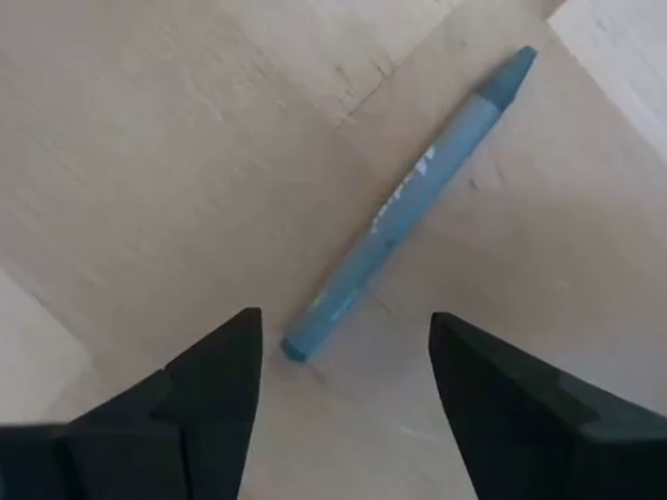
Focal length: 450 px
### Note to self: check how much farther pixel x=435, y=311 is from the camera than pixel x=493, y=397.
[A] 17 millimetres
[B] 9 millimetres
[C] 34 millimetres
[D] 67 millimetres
C

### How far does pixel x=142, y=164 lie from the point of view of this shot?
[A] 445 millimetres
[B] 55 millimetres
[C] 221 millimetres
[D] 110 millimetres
D

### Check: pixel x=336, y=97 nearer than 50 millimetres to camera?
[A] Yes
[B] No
B

